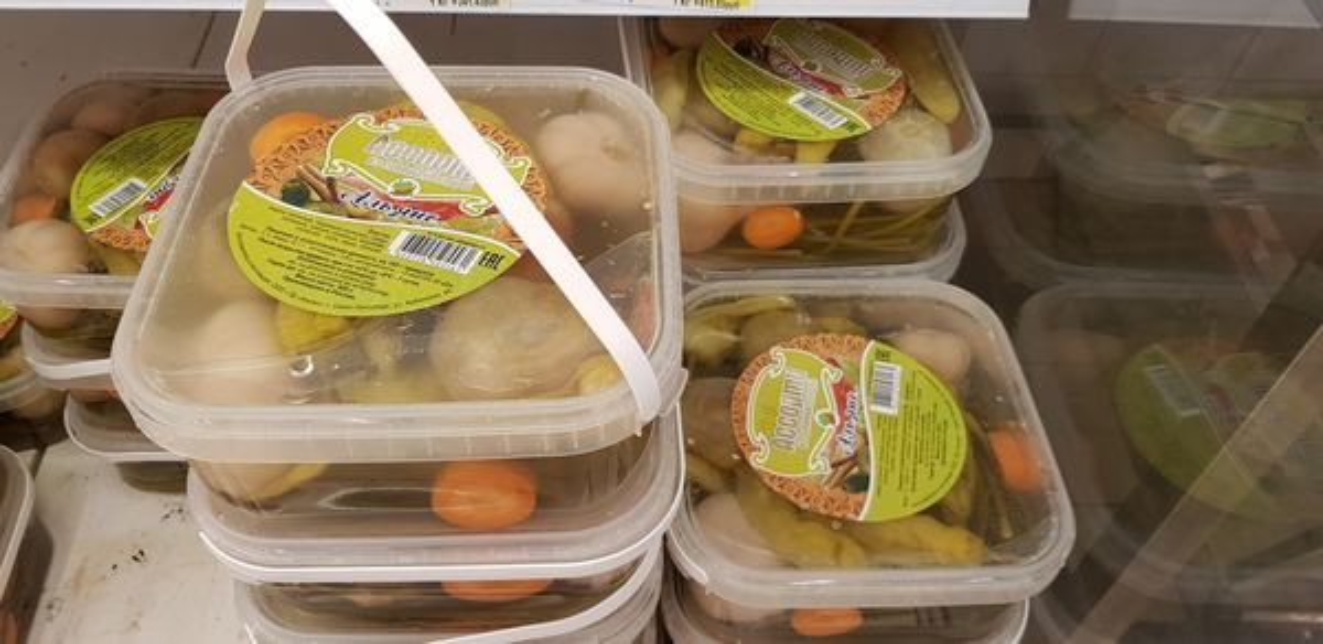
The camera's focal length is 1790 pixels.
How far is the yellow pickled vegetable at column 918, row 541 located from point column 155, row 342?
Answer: The direct distance between the yellow pickled vegetable at column 918, row 541 and point column 155, row 342 works out to 32.5 centimetres.
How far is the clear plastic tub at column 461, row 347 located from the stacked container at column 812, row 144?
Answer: The direct distance between the clear plastic tub at column 461, row 347 and the stacked container at column 812, row 144 works out to 23.3 centimetres.
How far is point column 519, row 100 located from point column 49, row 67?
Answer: The direct distance between point column 519, row 100 and point column 49, row 67 works out to 40.1 centimetres.
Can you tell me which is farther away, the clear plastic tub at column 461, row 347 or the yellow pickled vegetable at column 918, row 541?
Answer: Comparing the yellow pickled vegetable at column 918, row 541 and the clear plastic tub at column 461, row 347, the more distant object is the yellow pickled vegetable.
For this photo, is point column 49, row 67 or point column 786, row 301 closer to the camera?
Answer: Comparing point column 49, row 67 and point column 786, row 301, the smaller distance from the camera belongs to point column 786, row 301.
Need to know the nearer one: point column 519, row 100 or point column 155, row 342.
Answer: Comparing how far point column 519, row 100 and point column 155, row 342 are from the camera, the nearer is point column 155, row 342.
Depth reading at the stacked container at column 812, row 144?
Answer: The stacked container at column 812, row 144 lies at roughly 82.3 centimetres from the camera.
